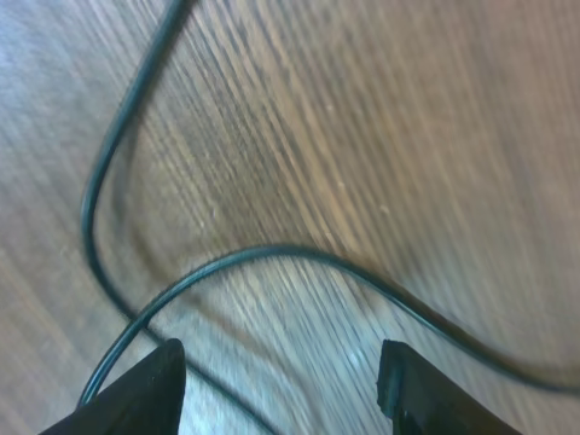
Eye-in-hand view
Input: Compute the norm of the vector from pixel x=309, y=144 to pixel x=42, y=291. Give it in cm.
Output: 9.0
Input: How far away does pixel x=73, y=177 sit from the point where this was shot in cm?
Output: 10.4
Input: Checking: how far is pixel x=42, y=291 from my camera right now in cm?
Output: 11.5
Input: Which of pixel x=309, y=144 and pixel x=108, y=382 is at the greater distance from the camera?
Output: pixel x=108, y=382
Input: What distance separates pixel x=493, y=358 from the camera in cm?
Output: 11.7
